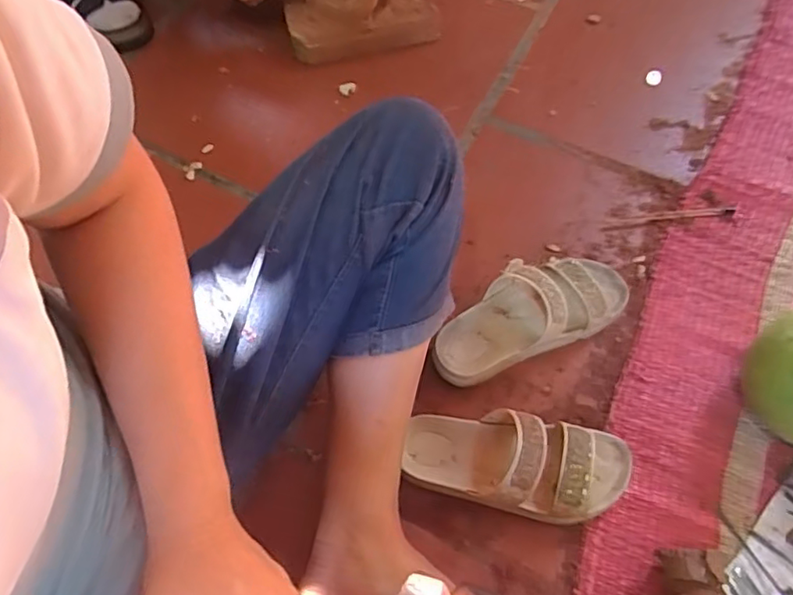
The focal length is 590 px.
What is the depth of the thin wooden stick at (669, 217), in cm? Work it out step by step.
Endpoints: (602, 225), (737, 209)
True size ≈ 17.0 cm
Size in the image = sqrt((737 - 602)^2 + (225 - 209)^2) = 136 px
Depth = focal length * true size / size in the image = 590 * 17.0 / 136 = 73.8 cm
